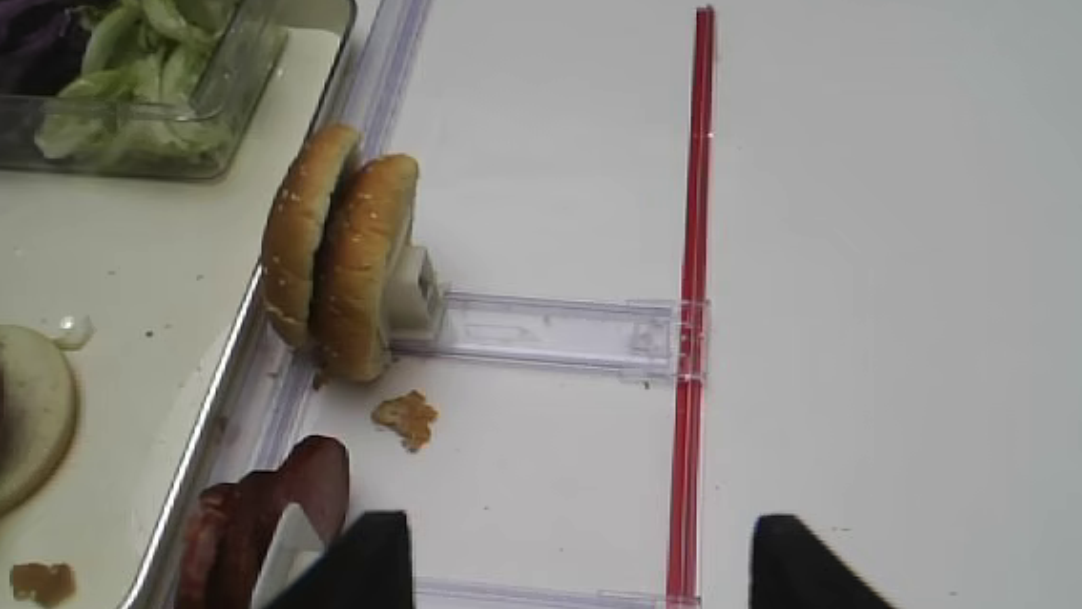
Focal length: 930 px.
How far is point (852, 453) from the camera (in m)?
0.355
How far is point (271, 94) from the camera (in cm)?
47.3
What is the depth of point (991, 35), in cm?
49.4
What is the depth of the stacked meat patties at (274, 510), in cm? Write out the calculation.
Real span ≈ 7.6 cm
Opposite edges: (174, 605), (343, 445)
Span in the image = √((343 - 174)² + (605 - 445)²) = 233 px
Distance = focal length · real span / span in the image = 930 · 7.6 / 233 = 30.3 cm
